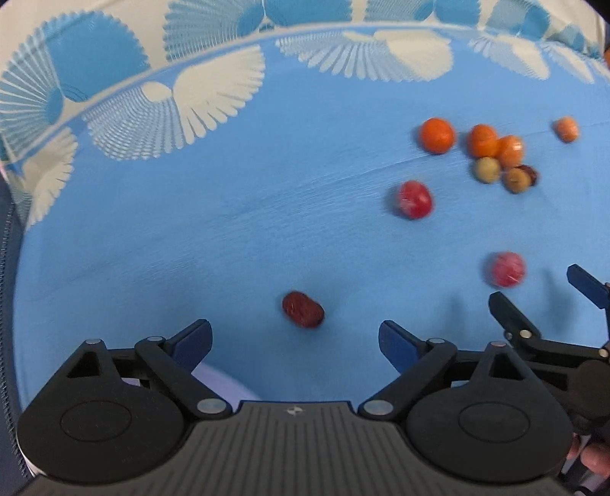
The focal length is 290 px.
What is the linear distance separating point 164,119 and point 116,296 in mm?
217

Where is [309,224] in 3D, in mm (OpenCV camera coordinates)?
(10, -24, 233)

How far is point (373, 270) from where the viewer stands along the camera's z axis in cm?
21.4

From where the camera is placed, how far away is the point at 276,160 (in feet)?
0.845

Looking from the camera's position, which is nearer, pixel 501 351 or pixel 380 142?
pixel 501 351

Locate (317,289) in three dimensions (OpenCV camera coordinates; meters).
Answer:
(0.015, 0.026, 0.214)

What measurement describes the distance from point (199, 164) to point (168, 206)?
0.053 metres

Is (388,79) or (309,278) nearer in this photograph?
(309,278)

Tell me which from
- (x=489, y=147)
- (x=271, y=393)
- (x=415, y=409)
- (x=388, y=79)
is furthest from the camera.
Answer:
(x=388, y=79)

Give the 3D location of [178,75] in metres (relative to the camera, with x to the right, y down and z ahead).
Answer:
(-0.161, -0.243, 0.306)

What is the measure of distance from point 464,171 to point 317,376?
0.763 feet

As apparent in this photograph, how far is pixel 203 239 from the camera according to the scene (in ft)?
0.782

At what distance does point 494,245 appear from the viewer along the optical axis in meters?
0.210

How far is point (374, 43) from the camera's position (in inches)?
12.28

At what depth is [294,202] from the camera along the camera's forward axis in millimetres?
241

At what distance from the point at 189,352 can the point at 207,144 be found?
23.1 cm

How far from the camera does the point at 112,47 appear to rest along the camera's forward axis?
0.233m

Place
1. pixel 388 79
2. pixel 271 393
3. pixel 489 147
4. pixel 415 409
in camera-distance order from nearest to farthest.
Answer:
1. pixel 415 409
2. pixel 271 393
3. pixel 489 147
4. pixel 388 79

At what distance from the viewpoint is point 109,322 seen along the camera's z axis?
0.218 m

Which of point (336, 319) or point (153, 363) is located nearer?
point (153, 363)

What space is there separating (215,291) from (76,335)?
0.546 feet

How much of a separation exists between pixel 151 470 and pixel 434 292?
0.215 metres

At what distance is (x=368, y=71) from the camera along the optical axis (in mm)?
292
